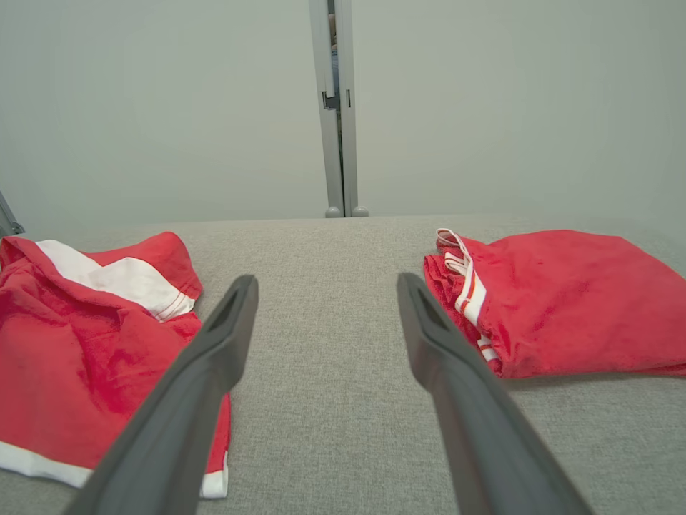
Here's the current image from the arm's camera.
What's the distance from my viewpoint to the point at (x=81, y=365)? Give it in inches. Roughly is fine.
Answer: 9
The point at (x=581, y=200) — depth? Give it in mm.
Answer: 826
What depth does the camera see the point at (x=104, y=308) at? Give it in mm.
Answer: 290
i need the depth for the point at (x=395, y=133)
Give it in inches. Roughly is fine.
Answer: 31
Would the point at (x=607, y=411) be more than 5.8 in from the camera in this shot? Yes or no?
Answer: yes
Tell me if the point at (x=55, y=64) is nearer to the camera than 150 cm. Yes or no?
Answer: yes
